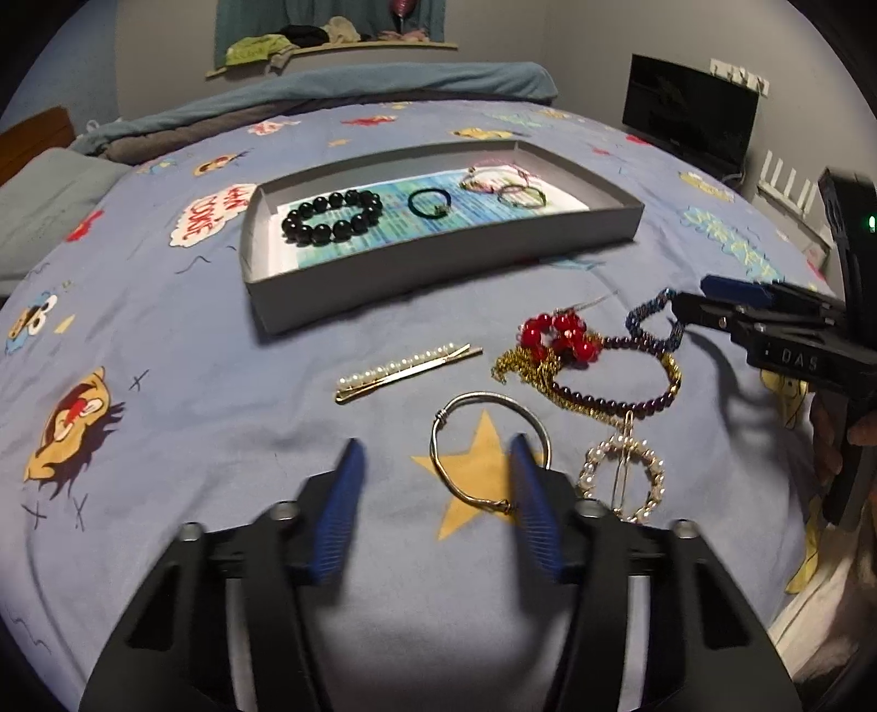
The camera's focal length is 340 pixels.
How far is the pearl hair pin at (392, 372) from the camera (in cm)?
15.5
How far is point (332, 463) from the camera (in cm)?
11.9
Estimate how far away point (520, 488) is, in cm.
10.2
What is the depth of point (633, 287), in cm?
19.2
